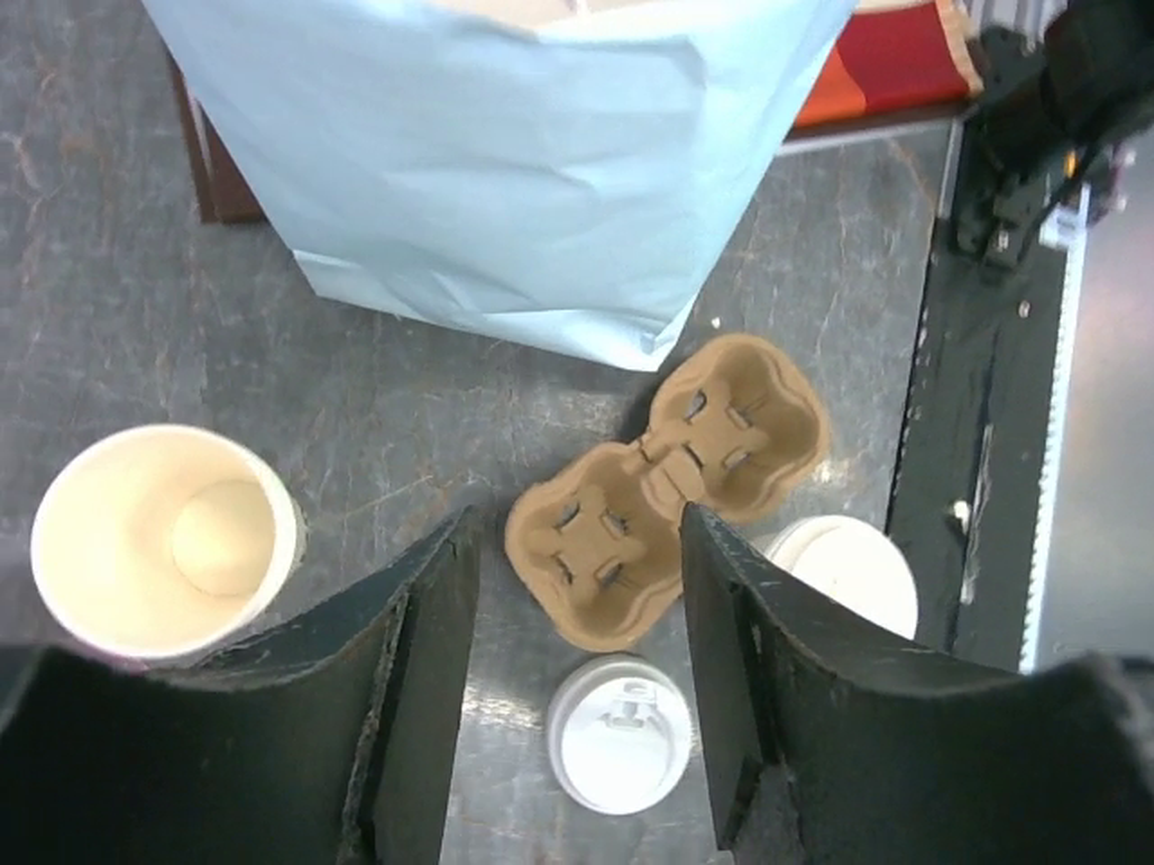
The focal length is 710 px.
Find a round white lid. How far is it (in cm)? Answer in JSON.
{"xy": [619, 725], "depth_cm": 41.6}
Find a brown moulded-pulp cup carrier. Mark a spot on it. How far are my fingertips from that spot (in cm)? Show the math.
Where the fingertips would meet: at (579, 523), depth: about 14.9 cm
Brown moulded-pulp cup carrier: at (740, 427), depth: about 47.3 cm
Forward = object depth - fingertip depth = 47.3 - 14.9 = 32.4 cm
Right of the fingertips: about 10.4 cm
Down from the fingertips: about -2.3 cm
Total distance = sqrt(forward^2 + right^2 + down^2) = sqrt(32.4^2 + 10.4^2 + (-2.3)^2) = 34.1 cm
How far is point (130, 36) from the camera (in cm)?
43.6
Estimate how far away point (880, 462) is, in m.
0.495
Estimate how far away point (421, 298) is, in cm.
37.5
